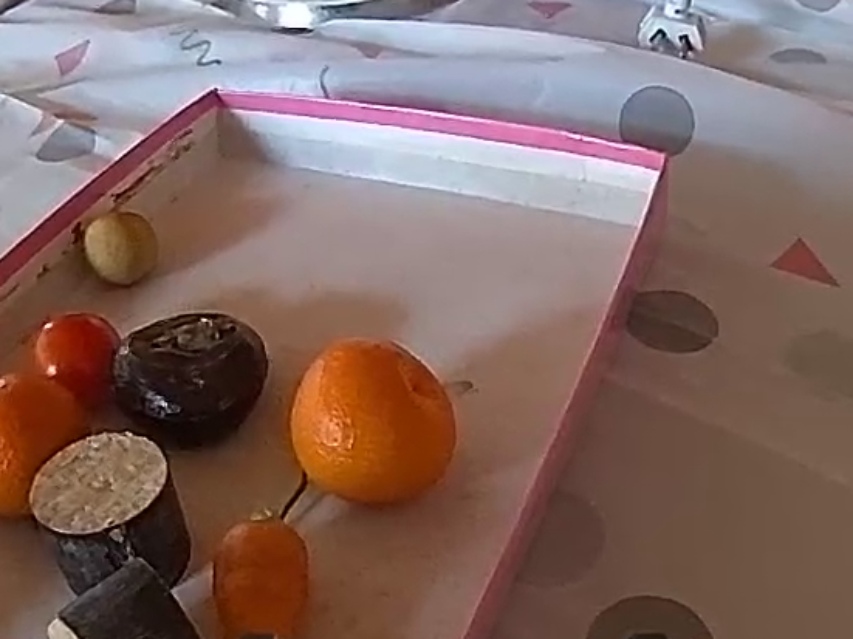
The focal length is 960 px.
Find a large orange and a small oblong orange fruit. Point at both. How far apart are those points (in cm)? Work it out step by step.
Large orange: at (372, 420), depth ≈ 21.9 cm
Small oblong orange fruit: at (259, 574), depth ≈ 20.5 cm
Gap across the image ≈ 4.2 cm
Depth gap = 21.9 - 20.5 = 1.4 cm
Straight-line distance = √(gap across the image² + depth gap²) = √(4.2² + 1.4²) = 4.4 cm
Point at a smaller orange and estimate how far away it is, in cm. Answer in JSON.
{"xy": [3, 443], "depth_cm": 22.1}
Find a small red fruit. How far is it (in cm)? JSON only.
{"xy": [78, 355], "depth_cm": 25.8}
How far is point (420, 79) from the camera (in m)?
0.39
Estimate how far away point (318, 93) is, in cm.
40.7
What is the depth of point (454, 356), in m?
0.28
